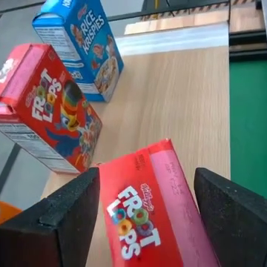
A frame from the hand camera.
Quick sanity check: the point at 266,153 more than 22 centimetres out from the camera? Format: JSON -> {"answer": true}
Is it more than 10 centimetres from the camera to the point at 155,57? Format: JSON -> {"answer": true}
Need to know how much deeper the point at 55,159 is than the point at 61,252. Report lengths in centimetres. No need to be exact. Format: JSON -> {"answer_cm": 17}
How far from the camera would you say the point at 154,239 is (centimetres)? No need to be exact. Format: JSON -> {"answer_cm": 10}
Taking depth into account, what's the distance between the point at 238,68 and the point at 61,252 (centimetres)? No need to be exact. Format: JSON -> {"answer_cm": 49}
